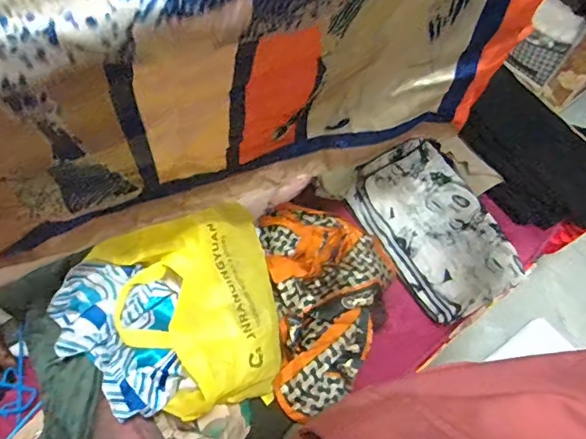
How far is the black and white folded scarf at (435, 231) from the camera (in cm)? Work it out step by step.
Opposite edges: (378, 157), (489, 305)
Physical span ≈ 37.5 cm
Apparent span = √((489 − 378)² + (305 − 157)²) = 185 px
Focal length ≈ 490 px
Depth = focal length × physical span ÷ apparent span = 490 × 37.5 ÷ 185 = 99.3 cm
